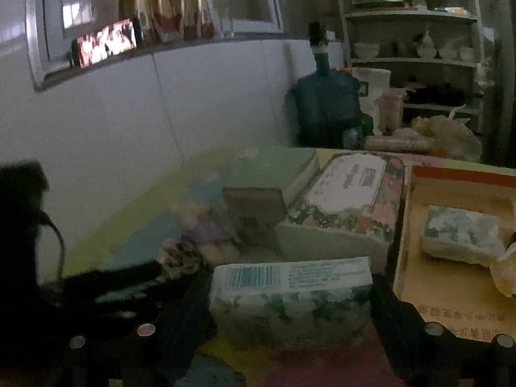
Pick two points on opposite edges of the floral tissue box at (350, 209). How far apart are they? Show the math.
Physical size ~ 8.1 cm
Endpoints: (294, 201), (397, 216)
Size in the image = sqrt((397 - 294)**2 + (216 - 201)**2) = 104 px
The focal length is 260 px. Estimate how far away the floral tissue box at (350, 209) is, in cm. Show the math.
Distance = focal length * physical size / size in the image = 260 * 8.1 / 104 = 20.2 cm
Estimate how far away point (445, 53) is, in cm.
132.4
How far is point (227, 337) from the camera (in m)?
0.11
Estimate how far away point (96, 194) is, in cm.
35.7
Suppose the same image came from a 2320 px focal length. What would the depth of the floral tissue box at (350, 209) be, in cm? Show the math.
Distance = focal length * physical size / size in the image = 2320 * 8.1 / 104 = 180.7 cm
